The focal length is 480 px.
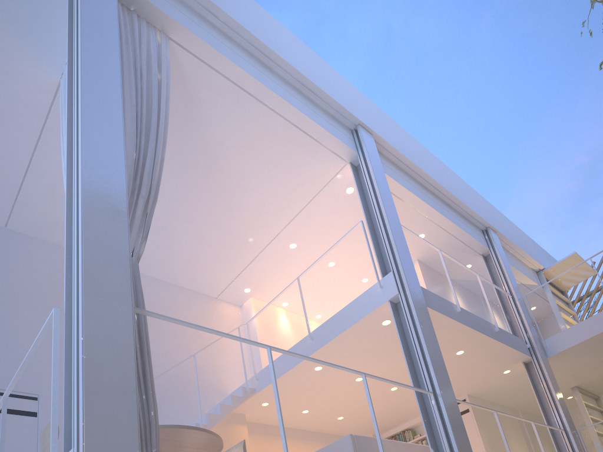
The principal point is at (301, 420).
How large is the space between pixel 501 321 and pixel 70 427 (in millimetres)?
5086

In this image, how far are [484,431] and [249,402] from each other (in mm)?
2267

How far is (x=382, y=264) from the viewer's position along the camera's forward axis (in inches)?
122

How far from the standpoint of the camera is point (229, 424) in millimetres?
4061

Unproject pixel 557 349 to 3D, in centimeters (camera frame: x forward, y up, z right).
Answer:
(414, 61, 219)

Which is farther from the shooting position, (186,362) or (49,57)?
(186,362)

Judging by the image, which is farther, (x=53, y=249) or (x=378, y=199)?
(x=53, y=249)

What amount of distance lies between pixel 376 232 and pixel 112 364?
2.38 m

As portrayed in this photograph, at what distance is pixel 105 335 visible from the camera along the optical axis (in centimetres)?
138

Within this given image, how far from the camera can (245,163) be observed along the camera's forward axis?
3267mm

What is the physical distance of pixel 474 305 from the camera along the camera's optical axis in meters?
5.05

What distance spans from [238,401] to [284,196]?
1554 mm

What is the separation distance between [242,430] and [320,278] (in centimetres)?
162

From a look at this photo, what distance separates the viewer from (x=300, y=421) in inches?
181

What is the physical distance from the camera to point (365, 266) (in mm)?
4491

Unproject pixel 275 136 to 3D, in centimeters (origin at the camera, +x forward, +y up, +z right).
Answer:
(312, 183, -17)

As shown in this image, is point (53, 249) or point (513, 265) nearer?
point (53, 249)

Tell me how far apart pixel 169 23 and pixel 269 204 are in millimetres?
1314

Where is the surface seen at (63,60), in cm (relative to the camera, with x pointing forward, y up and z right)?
(252, 187, -124)

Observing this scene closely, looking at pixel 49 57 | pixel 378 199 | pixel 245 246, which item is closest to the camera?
pixel 49 57

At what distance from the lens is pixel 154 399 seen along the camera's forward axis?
5.12ft

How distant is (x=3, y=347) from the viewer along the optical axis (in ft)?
10.1

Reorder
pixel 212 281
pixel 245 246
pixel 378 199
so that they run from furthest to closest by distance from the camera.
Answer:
pixel 212 281 > pixel 245 246 > pixel 378 199
